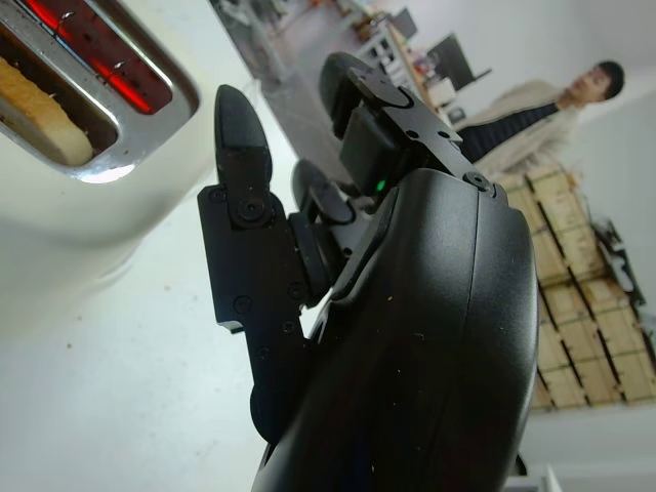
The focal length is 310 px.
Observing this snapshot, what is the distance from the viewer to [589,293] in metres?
2.391

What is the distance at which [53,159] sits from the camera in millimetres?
96

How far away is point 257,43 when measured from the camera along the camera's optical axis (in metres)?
2.143

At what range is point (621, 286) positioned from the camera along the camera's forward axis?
7.569 feet

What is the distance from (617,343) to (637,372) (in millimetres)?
265

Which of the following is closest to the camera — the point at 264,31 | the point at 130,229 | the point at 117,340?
the point at 130,229

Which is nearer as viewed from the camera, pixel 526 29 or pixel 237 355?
pixel 237 355

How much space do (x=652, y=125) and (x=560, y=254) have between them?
1.202 m

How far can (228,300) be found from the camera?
0.073 meters

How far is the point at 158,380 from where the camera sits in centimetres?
23.7

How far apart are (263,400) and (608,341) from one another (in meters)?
3.352

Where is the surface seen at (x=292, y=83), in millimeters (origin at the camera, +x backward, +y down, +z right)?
(-2275, -1160, -183)

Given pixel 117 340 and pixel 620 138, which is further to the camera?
pixel 620 138

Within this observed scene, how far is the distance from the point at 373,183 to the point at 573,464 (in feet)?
12.423

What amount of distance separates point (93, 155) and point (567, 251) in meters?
3.083

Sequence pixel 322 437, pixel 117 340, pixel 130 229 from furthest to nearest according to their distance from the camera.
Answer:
1. pixel 117 340
2. pixel 130 229
3. pixel 322 437

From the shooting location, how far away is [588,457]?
2.478m

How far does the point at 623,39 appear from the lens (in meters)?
2.293

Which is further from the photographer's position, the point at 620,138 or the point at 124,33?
the point at 620,138

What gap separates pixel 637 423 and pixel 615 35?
10.118 feet

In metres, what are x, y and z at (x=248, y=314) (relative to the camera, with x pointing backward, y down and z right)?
(-0.072, 0.017, -0.016)

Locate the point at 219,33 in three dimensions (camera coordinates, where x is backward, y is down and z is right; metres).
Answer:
(-0.466, -0.315, -0.148)

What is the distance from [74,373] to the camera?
0.654ft
